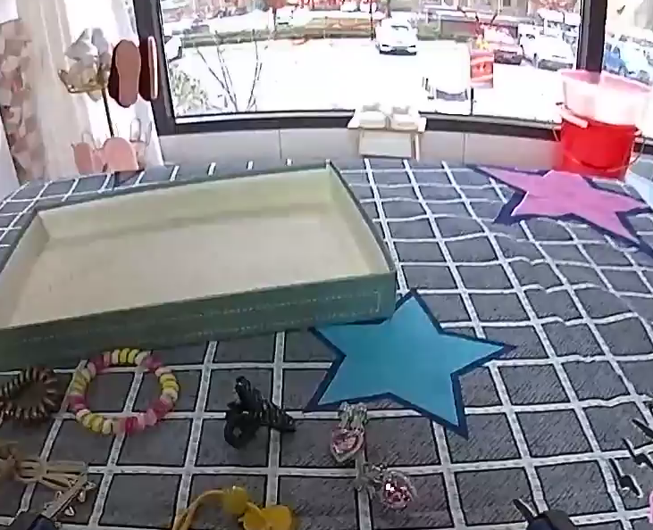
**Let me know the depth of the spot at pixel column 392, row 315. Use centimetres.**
36.3

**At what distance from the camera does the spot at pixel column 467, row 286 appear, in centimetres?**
39.6

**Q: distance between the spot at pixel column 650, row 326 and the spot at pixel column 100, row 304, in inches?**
15.9

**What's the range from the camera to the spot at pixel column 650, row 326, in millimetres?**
350

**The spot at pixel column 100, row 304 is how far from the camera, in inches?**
15.0

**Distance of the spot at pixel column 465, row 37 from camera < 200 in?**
Yes.

